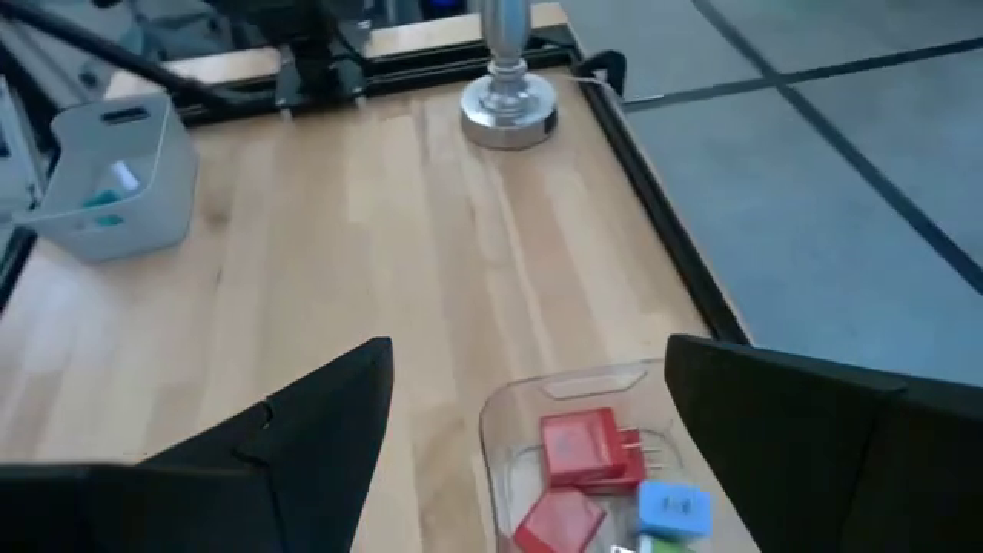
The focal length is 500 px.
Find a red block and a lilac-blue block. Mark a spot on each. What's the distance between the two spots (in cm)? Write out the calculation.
Red block: at (585, 453), depth ~ 35.6 cm
Lilac-blue block: at (673, 504), depth ~ 33.1 cm
Difference in the image plane ~ 5.9 cm
Depth difference = 35.6 - 33.1 = 2.5 cm
Total distance = sqrt(difference in the image plane**2 + depth difference**2) = sqrt(5.9**2 + 2.5**2) = 6.4 cm
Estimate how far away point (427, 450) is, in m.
0.419
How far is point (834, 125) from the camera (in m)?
1.881
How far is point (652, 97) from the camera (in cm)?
204.5
